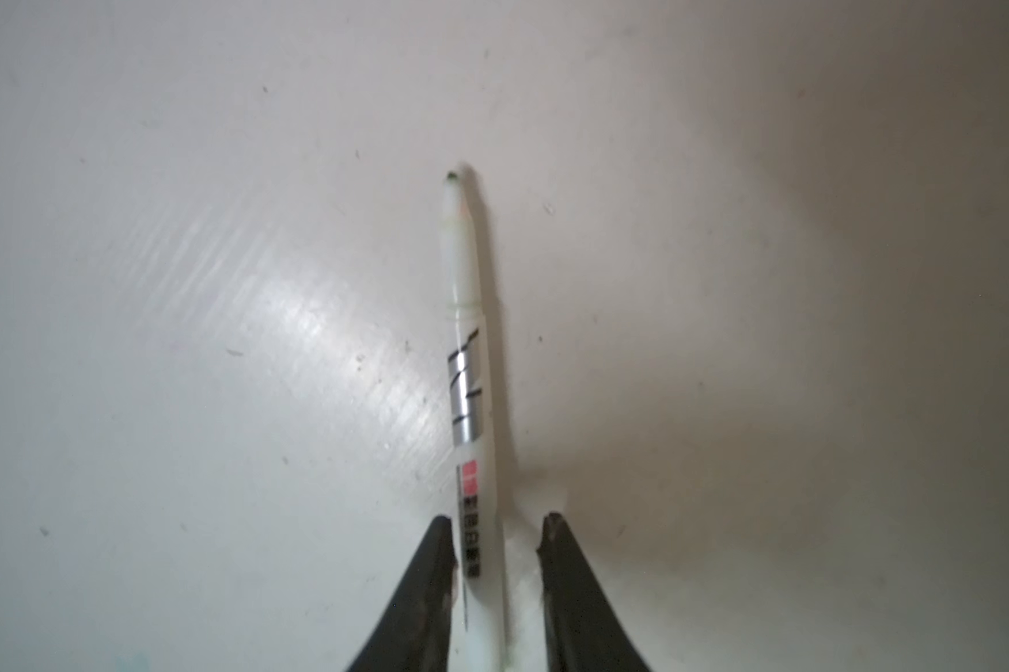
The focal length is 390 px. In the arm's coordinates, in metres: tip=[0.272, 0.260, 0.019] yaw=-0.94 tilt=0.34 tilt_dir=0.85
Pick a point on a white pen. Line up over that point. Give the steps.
White pen: at (477, 534)
Spot straight below the gripper: (494, 522)
Offset right in the picture ≈ -0.005 m
Offset up in the picture ≈ -0.003 m
Picture right, in the arm's axes = (cos(yaw), sin(yaw)) = (cos(-0.94), sin(-0.94)) = (0.590, -0.808)
Picture up, in the arm's axes = (-sin(yaw), cos(yaw)) = (0.808, 0.590)
Move = offset right × picture right + offset up × picture up = -0.005 × (0.590, -0.808) + (-0.003) × (0.808, 0.590) = (-0.005, 0.002) m
New position = tip + move = (0.272, 0.260) + (-0.005, 0.002) = (0.267, 0.262) m
Length of the move = √((-0.005)² + 0.002²) = 0.005 m
Lined up to begin with (within 0.02 m)? 0.005 < 0.02, so yes
